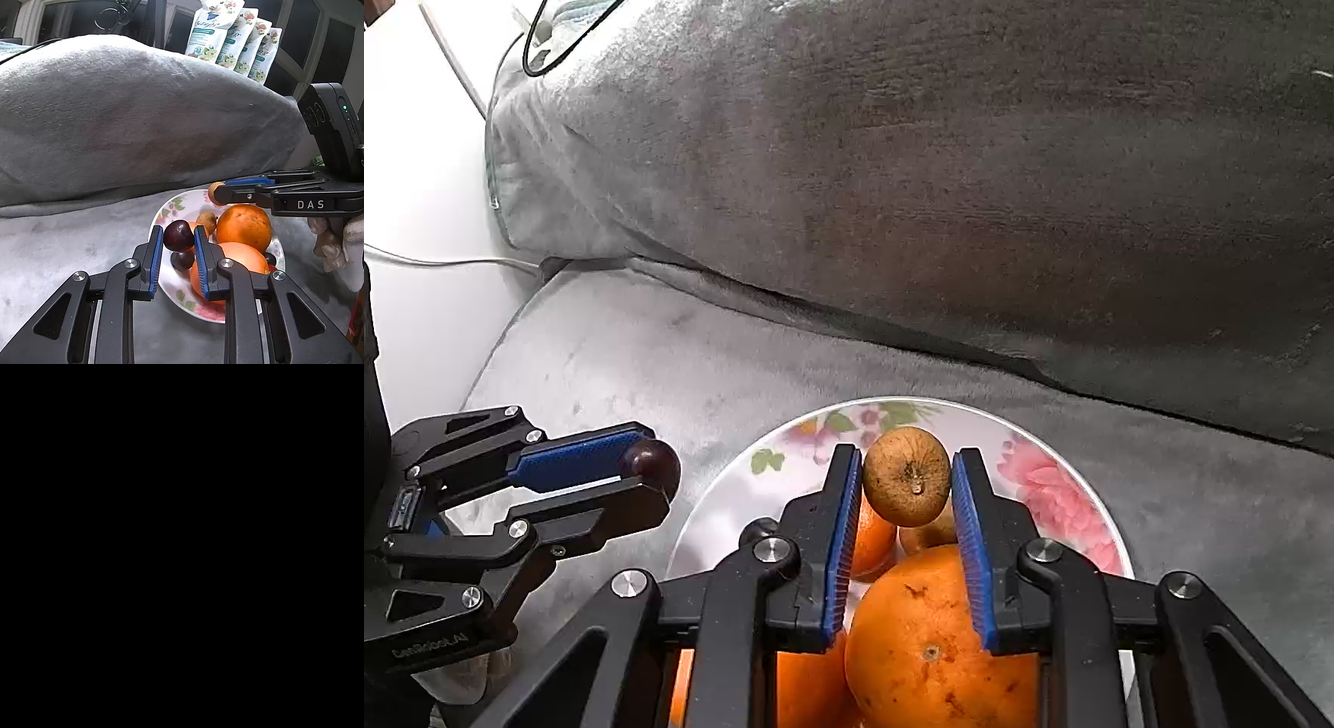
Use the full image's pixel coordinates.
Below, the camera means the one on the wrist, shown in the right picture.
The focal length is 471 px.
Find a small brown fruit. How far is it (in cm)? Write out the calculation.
Location: (907, 486)
Edge pixels: (907, 425), (907, 526)
Apparent size = 526 - 425 = 101 px
Physical size: about 2.7 cm
Distance = focal length * physical size / apparent size = 471 * 2.7 / 101 = 12.6 cm
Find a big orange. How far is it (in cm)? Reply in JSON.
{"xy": [945, 669], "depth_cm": 9.9}
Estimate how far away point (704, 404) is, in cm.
25.2
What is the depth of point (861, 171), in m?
0.140
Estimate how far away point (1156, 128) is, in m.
0.092
